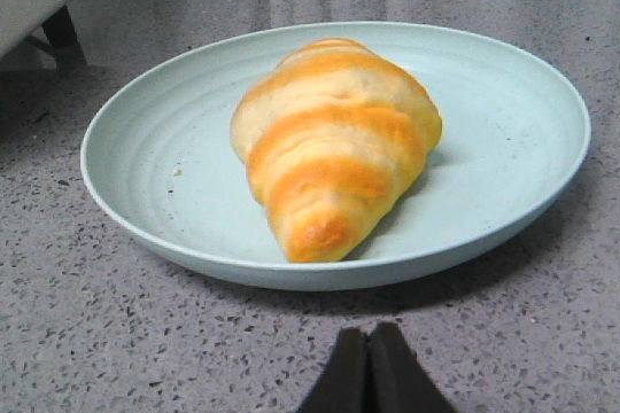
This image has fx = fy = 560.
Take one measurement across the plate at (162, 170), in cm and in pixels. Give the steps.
Physical size ≈ 18.3 cm
Edge pixels: (82, 166), (588, 146)
Size in pixels = √((588 - 82)² + (166 - 146)²) = 506 px
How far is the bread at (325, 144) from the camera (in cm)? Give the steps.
Physical size ≈ 7.3 cm
Edge pixels: (264, 206), (401, 69)
Size in pixels = √((401 - 264)² + (206 - 69)²) = 194 px
Depth = focal length × physical size / size in pixels = 560 × 7.3 / 194 = 21.1 cm
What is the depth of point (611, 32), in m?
0.361
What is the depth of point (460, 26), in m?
0.380
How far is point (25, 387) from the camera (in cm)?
16.4
